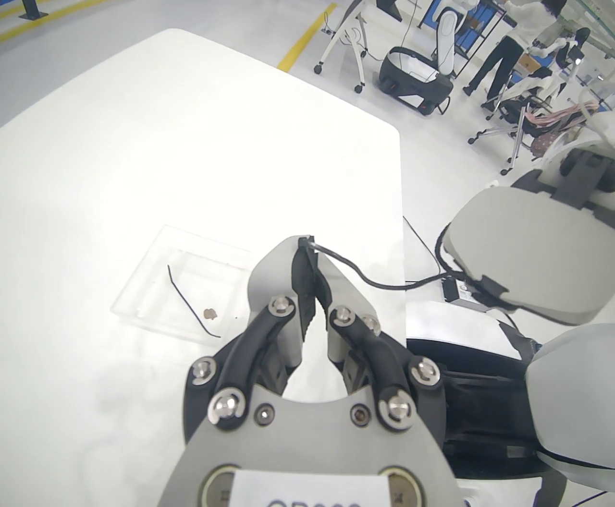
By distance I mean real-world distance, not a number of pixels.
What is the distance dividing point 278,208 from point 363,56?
3111mm

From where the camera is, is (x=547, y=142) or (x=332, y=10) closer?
(x=547, y=142)

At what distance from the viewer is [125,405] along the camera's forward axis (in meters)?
0.181

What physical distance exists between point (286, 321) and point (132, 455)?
20.6 cm

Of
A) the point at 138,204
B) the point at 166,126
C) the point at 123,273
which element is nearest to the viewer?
the point at 123,273

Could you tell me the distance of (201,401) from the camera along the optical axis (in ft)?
0.229

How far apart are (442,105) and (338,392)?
3.288 metres

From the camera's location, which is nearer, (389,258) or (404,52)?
(389,258)

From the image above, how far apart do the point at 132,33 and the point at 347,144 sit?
214.2cm

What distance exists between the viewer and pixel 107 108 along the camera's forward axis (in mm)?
312

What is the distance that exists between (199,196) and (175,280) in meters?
0.120

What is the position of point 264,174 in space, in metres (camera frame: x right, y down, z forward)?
(-0.075, -0.123, 0.357)

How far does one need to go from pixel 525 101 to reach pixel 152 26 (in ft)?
11.657

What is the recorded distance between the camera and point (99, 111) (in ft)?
1.002

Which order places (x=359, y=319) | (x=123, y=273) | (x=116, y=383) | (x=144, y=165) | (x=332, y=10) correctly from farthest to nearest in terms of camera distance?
(x=332, y=10) > (x=144, y=165) > (x=123, y=273) > (x=116, y=383) > (x=359, y=319)

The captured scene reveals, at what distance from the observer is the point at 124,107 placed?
1.063 feet

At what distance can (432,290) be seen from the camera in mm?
1173

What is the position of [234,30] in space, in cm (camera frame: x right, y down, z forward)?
(-70.5, -198.7, 191.8)

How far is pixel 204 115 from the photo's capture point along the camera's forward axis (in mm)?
372

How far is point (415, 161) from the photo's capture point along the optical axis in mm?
1815

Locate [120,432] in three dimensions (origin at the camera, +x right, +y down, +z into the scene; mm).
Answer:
(-158, 146, 172)

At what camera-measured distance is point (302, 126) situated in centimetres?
44.9
